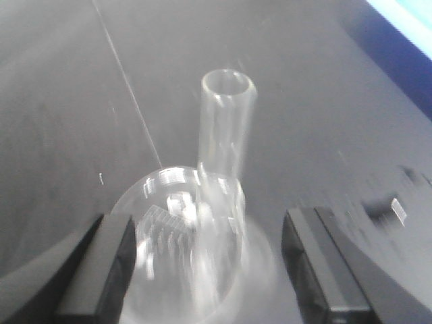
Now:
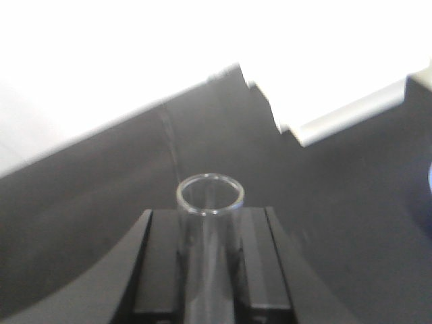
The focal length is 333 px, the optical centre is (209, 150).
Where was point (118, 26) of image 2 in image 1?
out of view
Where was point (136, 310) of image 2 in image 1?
on the gripper
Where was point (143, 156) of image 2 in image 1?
[63, 16]
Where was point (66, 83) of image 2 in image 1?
out of view
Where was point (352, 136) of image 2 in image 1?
out of view
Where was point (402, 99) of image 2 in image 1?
out of view
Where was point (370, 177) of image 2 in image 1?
out of view
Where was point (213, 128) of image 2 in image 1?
out of view
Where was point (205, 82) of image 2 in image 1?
out of view
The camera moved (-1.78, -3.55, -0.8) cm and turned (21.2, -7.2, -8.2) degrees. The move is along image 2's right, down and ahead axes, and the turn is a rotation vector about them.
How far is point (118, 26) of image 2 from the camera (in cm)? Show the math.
Same point in image 1: out of view, so can't triangulate
Estimated depth ≈ 53.1 cm
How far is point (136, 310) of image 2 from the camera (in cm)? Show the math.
Same point in image 1: it moves with the camera, so can't triangulate
Estimated depth ≈ 7.3 cm
